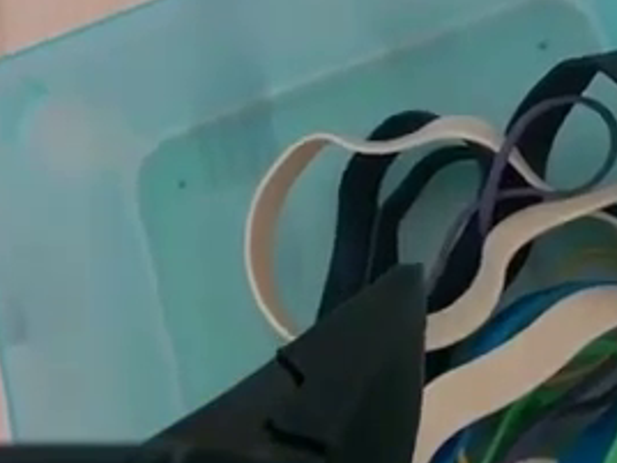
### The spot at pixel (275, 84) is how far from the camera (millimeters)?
Roughly 260 mm.

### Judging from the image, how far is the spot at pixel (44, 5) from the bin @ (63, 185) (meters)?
It comes to 0.071 m.

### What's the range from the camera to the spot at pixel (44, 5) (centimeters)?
About 29.5 cm from the camera.

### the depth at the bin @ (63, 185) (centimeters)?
Its depth is about 28.1 cm.

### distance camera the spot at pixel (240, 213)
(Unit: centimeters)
Maybe 25.7 cm.

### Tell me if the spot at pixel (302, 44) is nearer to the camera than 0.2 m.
Nope

